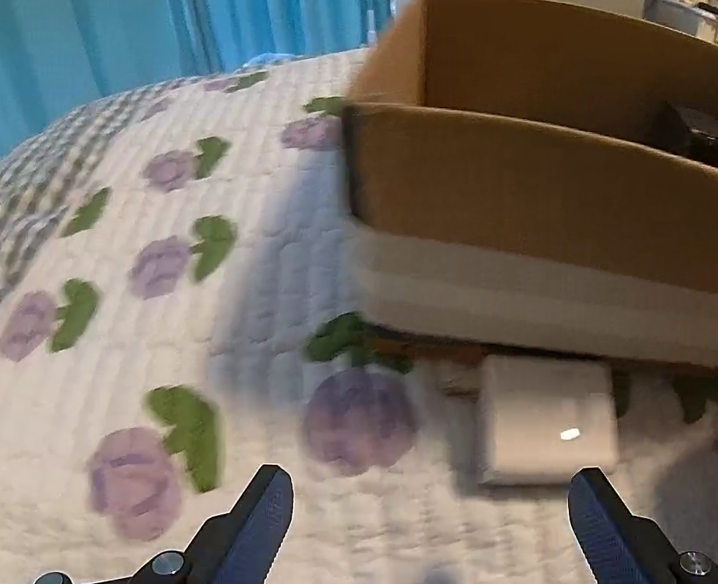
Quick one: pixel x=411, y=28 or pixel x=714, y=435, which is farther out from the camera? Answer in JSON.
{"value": "pixel x=411, y=28"}
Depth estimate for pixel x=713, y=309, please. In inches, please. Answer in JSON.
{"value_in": 4.7}
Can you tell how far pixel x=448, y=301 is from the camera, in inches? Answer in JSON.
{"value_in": 5.8}
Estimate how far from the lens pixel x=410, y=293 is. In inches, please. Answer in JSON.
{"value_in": 5.9}
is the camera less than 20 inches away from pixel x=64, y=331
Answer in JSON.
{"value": true}
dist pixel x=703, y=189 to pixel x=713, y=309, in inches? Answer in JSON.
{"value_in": 2.1}
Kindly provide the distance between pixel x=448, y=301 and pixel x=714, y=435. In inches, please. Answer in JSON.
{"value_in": 5.5}
